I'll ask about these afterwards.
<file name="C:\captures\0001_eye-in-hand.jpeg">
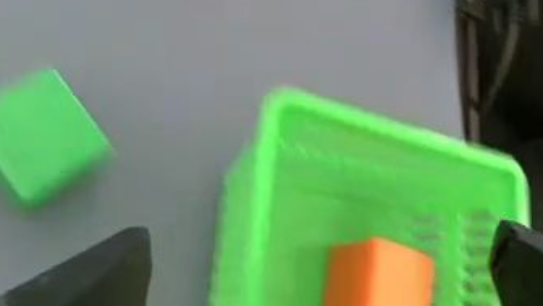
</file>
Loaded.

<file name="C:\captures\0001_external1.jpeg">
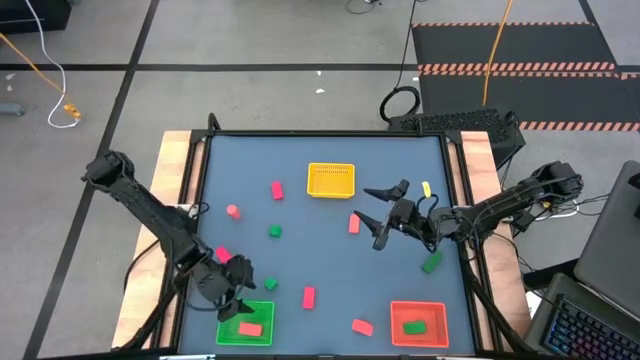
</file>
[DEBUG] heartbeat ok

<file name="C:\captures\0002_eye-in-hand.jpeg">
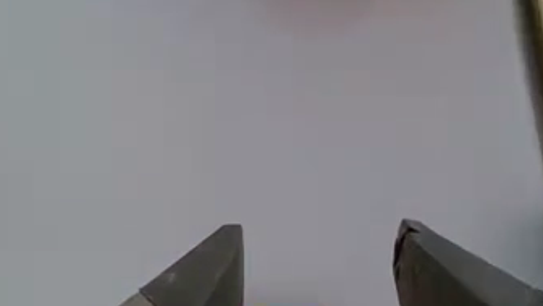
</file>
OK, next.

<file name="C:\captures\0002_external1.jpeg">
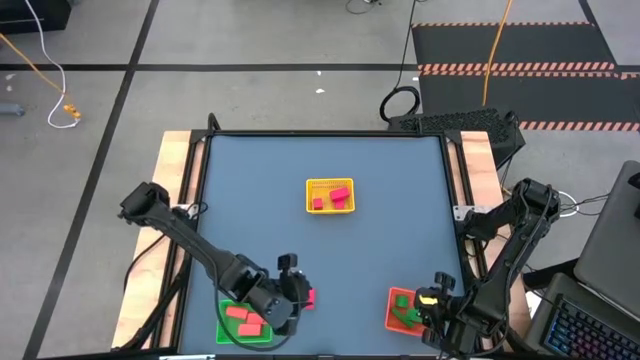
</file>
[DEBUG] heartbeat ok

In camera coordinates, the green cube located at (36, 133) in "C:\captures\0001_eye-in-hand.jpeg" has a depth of 16.1 cm.
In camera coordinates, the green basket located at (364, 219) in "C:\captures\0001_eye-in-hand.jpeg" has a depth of 24.6 cm.
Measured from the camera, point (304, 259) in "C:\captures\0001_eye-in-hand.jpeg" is 22.8 cm away.
